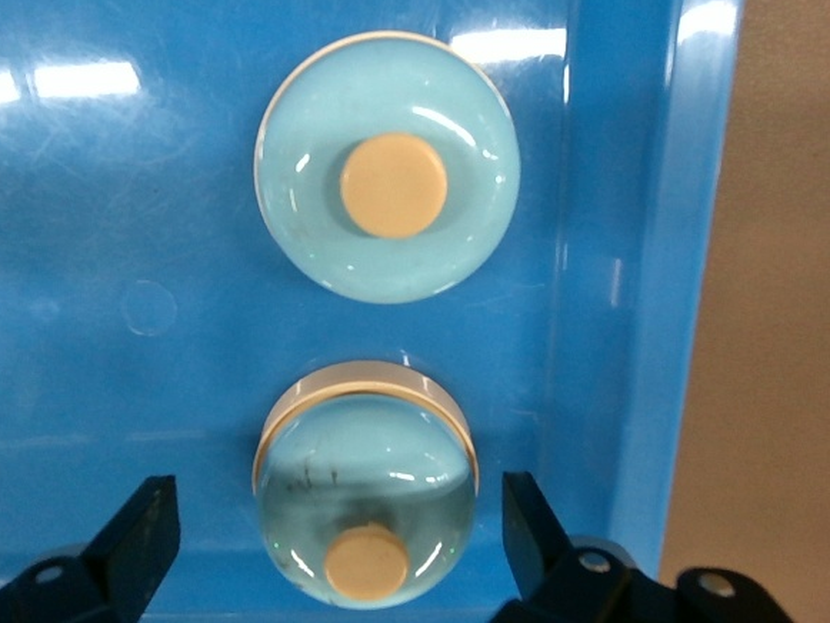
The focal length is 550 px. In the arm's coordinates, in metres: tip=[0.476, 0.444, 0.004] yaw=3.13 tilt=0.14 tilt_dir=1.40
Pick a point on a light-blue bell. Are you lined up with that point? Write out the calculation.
Light-blue bell: pixel (367, 502)
Where the gripper would land: (339, 483)
Error right in the image ≈ 0.010 m
Error up in the image ≈ 0.017 m (measured in the arm's xy plane; from this camera angle, the point appears below the landing spot)
Image right, in the arm's axes = (cos(yaw), sin(yaw)) = (cos(3.13), sin(3.13)) = (-1.000, 0.012)
Image up, in the arm's axes = (-sin(yaw), cos(yaw)) = (-0.012, -1.000)
Move = error right × image right + error up × image up = 0.010 × (-1.000, 0.012) + 0.017 × (-0.012, -1.000) = (-0.010, -0.017) m
Target = tip + move = (0.476, 0.444) + (-0.010, -0.017) = (0.466, 0.427) m
Distance to move = √((-0.010)² + (-0.017)²) = 0.01972 m
Lined up (within 0.02 m)? 0.01972 < 0.02, so yes
